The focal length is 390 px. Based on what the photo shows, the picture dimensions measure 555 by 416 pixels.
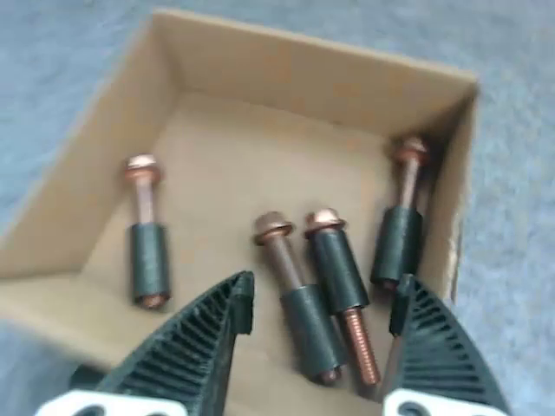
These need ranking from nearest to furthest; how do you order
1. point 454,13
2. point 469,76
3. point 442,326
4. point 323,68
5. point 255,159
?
1. point 442,326
2. point 469,76
3. point 323,68
4. point 255,159
5. point 454,13

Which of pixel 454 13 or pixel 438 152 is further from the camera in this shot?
pixel 454 13

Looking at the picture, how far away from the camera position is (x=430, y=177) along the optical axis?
0.637 feet

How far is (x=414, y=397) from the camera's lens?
71 millimetres

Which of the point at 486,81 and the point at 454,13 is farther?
the point at 454,13

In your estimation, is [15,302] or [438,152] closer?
[15,302]

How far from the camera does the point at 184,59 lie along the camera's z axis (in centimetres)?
20.7

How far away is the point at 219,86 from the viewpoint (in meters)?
0.219

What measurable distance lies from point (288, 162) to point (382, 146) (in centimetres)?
5.0

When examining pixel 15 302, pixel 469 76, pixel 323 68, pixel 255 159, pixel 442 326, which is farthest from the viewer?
pixel 255 159

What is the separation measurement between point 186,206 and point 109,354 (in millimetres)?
90

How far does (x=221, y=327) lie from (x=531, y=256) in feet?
0.498

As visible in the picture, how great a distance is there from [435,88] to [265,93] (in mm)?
87

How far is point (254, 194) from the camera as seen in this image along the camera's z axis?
0.654 ft

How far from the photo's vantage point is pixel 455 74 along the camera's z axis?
16.1 cm

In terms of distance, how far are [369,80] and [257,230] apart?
0.086 meters

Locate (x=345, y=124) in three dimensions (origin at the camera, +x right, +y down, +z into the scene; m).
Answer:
(0.031, -0.046, 0.212)

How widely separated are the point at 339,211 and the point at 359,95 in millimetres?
57

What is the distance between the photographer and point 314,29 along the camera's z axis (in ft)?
0.797

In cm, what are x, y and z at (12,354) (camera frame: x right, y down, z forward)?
(-12.6, 6.7, 17.8)

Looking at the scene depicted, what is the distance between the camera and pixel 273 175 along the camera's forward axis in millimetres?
203

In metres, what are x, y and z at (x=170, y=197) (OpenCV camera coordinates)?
(-0.060, -0.006, 0.201)

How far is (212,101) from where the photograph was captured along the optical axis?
0.223 meters
